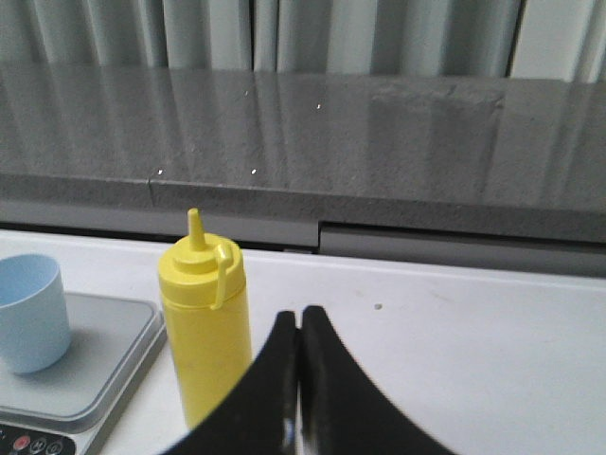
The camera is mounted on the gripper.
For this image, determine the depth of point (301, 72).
Its depth is about 1127 millimeters.
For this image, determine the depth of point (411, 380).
Its depth is about 443 millimeters.
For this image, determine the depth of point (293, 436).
Its depth is about 66 millimeters.
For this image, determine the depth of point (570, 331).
Its depth is about 497 millimeters.
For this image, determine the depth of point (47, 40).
Its depth is about 1183 millimeters.
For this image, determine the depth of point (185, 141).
Its depth is about 734 millimeters.
